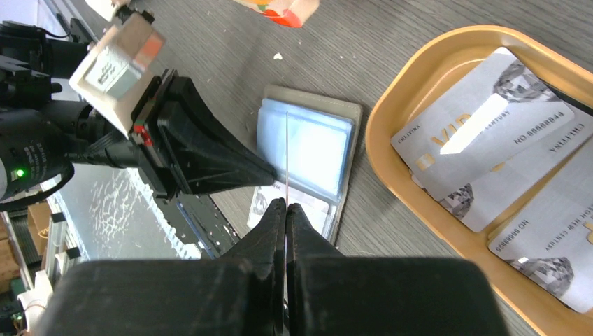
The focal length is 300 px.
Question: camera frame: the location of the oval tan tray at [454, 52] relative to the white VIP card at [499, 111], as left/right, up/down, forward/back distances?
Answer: 21 mm left, 38 mm up and 9 mm forward.

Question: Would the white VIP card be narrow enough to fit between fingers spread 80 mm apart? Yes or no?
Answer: Yes.

